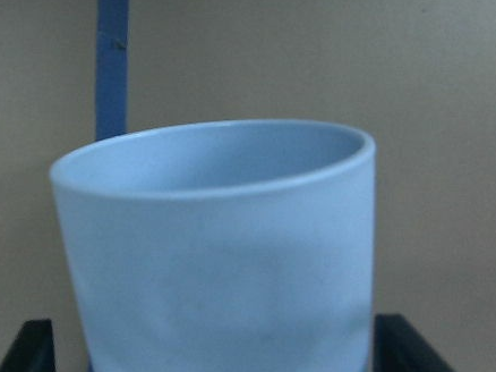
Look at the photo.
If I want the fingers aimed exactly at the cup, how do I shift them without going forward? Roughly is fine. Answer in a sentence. The move is 0.00 m to the right and 0.03 m up.
